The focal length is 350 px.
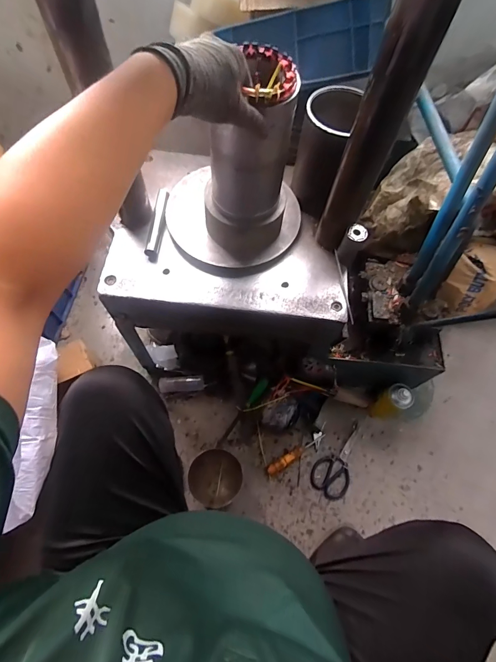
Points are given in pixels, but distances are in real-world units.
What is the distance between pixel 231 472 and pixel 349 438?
13.28 inches

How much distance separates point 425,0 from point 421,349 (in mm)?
638

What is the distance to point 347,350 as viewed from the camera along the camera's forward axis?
80.5 cm

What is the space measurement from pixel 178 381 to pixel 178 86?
0.768 m

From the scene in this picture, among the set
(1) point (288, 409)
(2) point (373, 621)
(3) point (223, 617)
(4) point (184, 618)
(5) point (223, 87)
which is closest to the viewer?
(4) point (184, 618)

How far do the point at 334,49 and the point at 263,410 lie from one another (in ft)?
2.652

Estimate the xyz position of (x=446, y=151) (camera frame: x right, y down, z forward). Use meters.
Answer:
(0.373, -0.338, 0.658)

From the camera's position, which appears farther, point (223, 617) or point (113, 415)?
point (113, 415)

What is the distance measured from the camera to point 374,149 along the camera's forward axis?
0.502 m

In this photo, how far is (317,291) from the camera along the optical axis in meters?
0.657

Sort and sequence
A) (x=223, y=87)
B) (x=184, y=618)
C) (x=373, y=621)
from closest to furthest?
(x=184, y=618)
(x=223, y=87)
(x=373, y=621)

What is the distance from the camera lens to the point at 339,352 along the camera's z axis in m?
0.806

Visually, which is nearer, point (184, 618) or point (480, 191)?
point (184, 618)

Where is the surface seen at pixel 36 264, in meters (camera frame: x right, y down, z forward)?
(-0.157, -0.049, 0.260)

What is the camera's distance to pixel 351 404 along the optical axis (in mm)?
1008

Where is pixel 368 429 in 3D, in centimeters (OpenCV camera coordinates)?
(33.9, 27.8, 98.7)

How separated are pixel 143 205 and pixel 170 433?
425 millimetres

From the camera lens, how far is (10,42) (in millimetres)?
948

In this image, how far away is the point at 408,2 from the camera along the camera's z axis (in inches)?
14.31

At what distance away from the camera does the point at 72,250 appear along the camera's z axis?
11.50 inches

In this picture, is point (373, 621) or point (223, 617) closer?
point (223, 617)

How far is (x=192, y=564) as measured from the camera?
0.358 meters

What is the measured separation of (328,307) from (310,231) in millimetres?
173
